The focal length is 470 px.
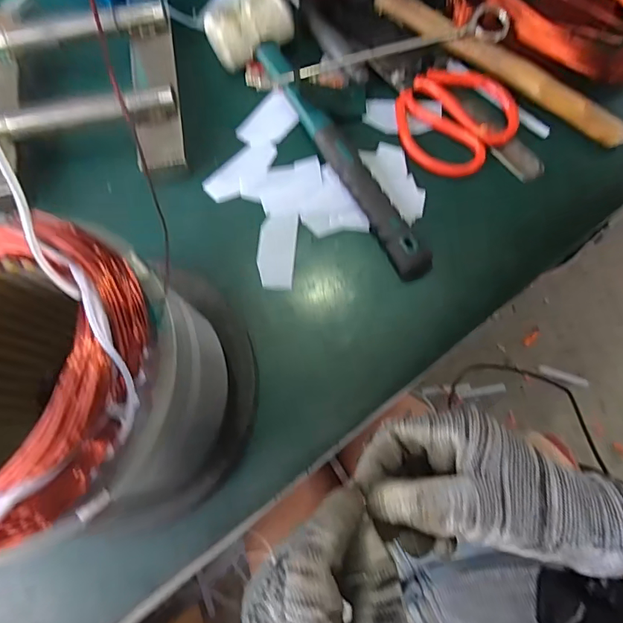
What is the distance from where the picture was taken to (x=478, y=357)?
106.5 centimetres

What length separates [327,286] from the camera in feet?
1.232

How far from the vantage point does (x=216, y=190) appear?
1.303 ft

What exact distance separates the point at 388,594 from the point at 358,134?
335mm

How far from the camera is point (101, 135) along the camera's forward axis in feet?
1.337

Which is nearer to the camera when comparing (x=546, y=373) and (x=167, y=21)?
(x=167, y=21)

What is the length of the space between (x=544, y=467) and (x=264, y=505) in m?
0.193

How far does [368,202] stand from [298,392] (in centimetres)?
15.8

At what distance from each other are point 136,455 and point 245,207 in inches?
9.35

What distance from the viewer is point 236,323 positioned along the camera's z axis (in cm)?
36.4

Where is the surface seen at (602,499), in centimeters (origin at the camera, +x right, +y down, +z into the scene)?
(14.6, 9.4, 23.4)

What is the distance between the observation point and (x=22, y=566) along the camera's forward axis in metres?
0.336

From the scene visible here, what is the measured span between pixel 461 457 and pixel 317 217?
0.220 metres

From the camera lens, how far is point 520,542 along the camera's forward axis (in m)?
0.225

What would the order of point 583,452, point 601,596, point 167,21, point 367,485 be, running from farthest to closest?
point 583,452
point 167,21
point 601,596
point 367,485

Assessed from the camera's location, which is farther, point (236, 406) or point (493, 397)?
point (493, 397)

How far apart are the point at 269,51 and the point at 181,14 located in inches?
4.25

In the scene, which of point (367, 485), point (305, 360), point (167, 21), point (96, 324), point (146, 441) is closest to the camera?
point (96, 324)

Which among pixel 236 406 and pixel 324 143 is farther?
pixel 324 143

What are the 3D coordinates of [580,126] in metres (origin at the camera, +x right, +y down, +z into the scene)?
(0.223, -0.154, 0.374)

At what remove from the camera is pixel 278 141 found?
40.4cm

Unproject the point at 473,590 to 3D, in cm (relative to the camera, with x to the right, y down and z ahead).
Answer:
(13.7, 23.4, 40.0)

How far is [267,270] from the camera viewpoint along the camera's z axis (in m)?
0.377
